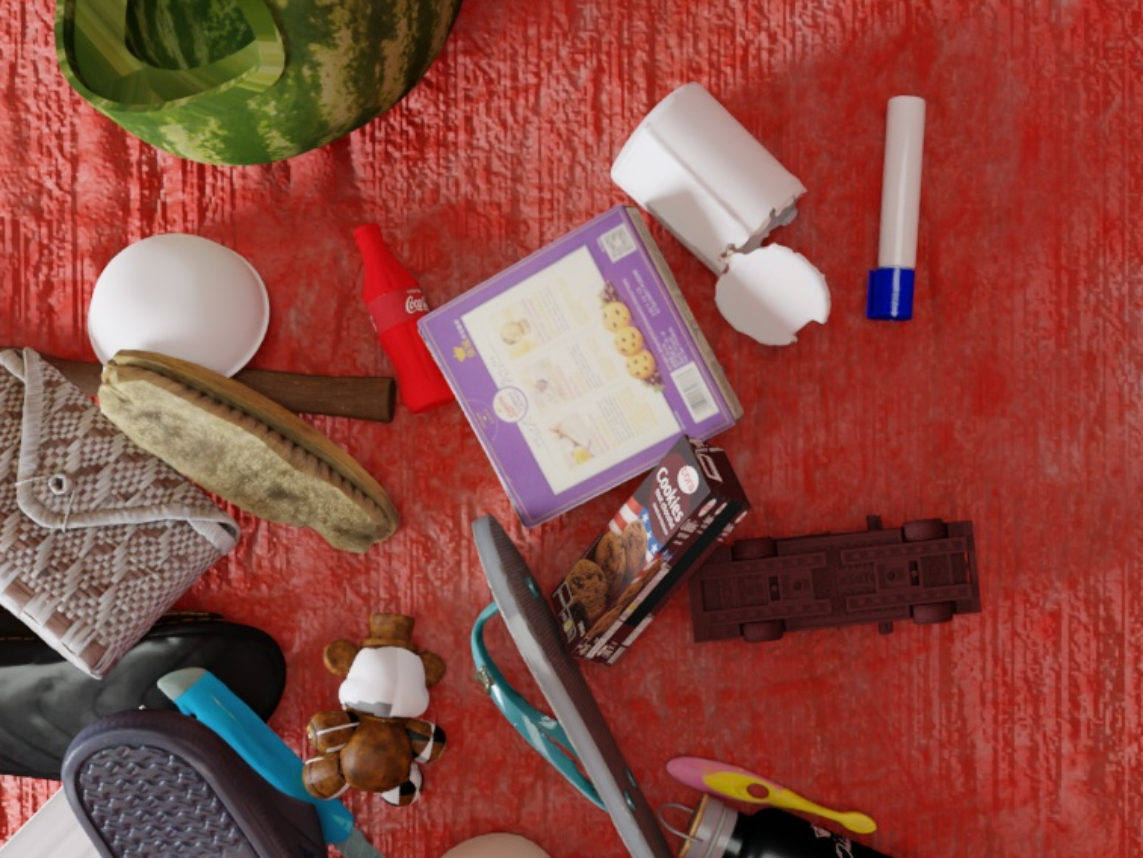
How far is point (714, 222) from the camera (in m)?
0.788
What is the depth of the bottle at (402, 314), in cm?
86.2
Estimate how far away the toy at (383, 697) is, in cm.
85.7
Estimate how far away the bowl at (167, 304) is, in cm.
84.6
